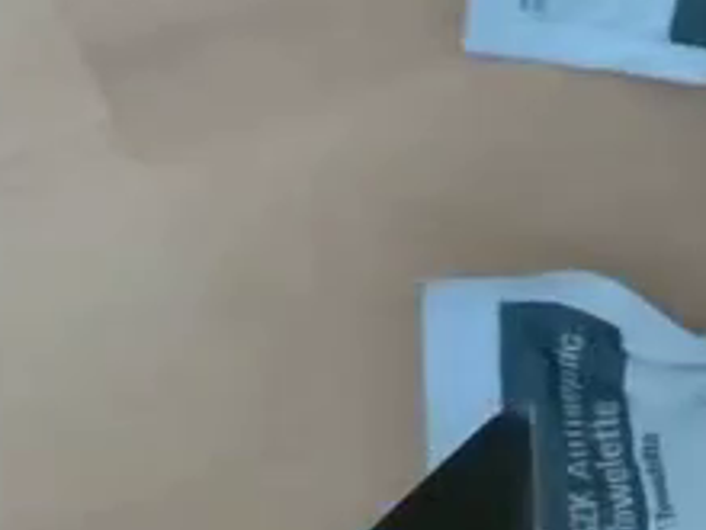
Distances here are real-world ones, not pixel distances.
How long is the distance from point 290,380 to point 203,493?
2.2 centimetres

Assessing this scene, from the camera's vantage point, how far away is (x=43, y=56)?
14.7cm

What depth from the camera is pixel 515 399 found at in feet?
0.469

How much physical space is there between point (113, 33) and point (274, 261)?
3.7cm

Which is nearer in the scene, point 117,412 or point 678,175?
point 678,175

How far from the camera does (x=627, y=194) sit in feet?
0.450

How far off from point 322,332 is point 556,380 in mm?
34

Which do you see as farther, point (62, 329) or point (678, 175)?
point (62, 329)

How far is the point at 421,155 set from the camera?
0.463ft

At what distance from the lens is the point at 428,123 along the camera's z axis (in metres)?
0.140

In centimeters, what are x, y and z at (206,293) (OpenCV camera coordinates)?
(-2.0, 0.4, 15.1)

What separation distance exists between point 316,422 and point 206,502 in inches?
0.83

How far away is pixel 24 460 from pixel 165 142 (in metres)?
0.053

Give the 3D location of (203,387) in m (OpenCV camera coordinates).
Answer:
(-0.021, 0.018, 0.154)

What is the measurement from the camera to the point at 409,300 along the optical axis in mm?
146

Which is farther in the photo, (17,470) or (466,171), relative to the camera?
(17,470)

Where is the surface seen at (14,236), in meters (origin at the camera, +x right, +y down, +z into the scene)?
(-0.046, -0.004, 0.154)

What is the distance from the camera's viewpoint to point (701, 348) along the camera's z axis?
0.457 ft

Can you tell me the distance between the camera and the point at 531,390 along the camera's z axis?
142mm

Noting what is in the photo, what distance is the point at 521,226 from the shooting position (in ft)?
0.462

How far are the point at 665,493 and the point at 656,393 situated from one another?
14mm
